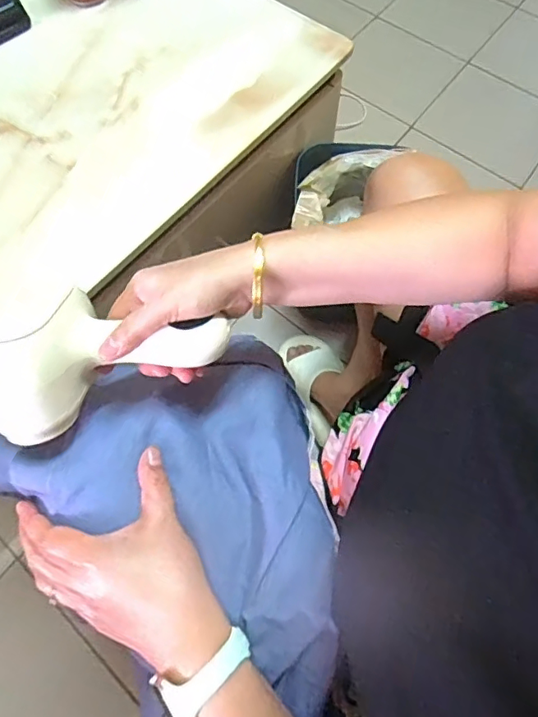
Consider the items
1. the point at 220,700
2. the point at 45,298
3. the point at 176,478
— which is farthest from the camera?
the point at 45,298

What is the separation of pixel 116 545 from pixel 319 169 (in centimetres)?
67.2

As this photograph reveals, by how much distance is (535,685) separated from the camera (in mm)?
231

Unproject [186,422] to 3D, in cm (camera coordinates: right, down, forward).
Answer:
(-7.1, 4.6, 46.2)

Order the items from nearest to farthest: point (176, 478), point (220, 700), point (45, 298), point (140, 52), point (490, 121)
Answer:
point (220, 700) → point (176, 478) → point (45, 298) → point (140, 52) → point (490, 121)

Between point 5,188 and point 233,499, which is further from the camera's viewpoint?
point 5,188

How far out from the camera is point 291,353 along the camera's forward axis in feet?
3.289

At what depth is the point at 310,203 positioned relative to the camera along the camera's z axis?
785mm

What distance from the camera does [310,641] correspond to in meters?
0.410

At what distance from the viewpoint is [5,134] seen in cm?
66.4

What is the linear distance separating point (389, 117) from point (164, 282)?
109.0cm

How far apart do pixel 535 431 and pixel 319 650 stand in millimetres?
232

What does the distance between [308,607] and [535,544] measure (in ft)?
0.658

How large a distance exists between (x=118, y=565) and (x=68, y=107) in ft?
1.941

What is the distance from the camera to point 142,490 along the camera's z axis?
427mm

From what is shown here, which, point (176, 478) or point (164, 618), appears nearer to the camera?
point (164, 618)

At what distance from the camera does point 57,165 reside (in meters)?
0.647

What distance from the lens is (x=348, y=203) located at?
948mm

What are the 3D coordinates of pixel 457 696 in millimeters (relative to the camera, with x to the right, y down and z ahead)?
(81, 138, 260)

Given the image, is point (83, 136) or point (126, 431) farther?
point (83, 136)

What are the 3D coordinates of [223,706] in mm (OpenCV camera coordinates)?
(-29, 206, 378)

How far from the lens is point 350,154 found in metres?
0.831

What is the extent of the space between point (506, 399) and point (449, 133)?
1.582 m
